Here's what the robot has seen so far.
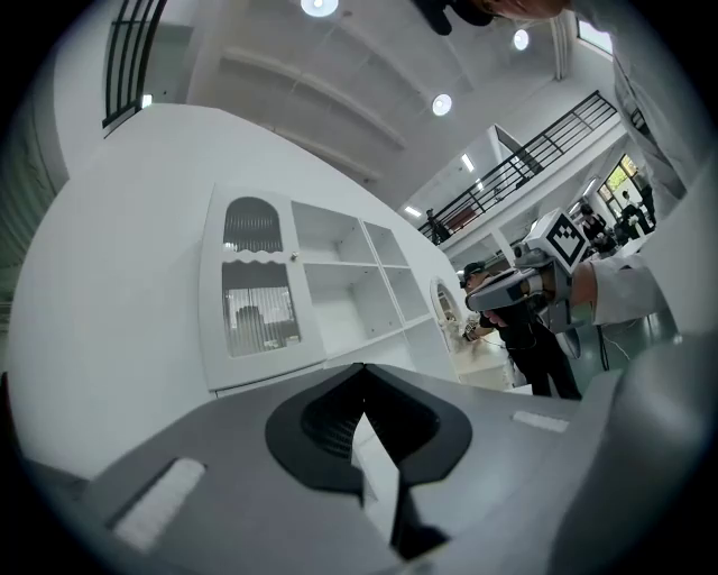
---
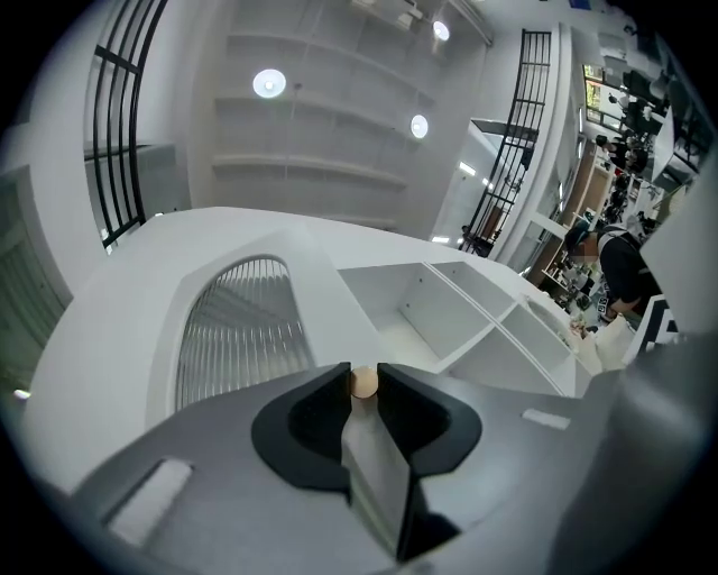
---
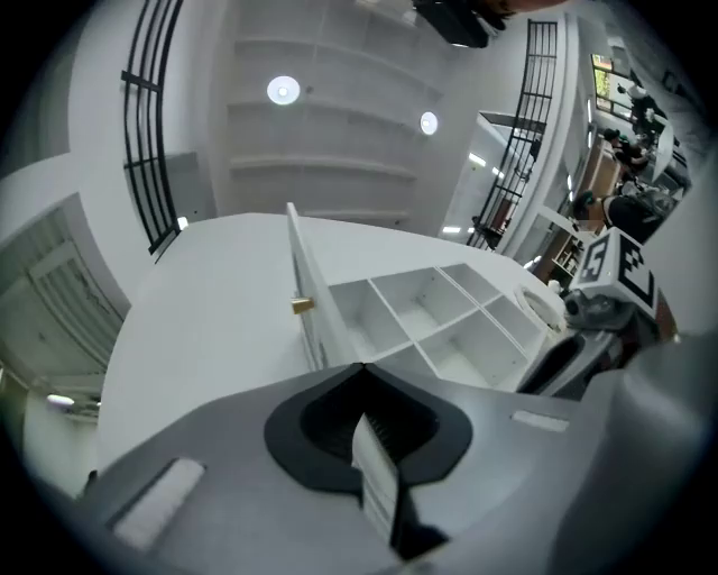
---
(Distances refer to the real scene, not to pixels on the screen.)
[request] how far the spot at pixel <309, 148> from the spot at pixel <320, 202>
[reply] 1.34 metres
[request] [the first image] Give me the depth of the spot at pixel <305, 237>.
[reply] 0.89 metres
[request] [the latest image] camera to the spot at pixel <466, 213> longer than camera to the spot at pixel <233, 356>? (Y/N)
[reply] Y
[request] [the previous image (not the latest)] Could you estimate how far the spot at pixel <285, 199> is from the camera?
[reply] 3.54 metres
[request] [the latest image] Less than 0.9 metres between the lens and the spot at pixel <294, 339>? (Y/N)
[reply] Y
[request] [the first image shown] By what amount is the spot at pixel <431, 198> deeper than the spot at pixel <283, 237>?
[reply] 4.74 metres
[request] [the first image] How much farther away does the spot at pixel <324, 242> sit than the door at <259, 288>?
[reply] 0.56 metres
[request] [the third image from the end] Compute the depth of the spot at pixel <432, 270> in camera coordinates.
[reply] 1.90 metres
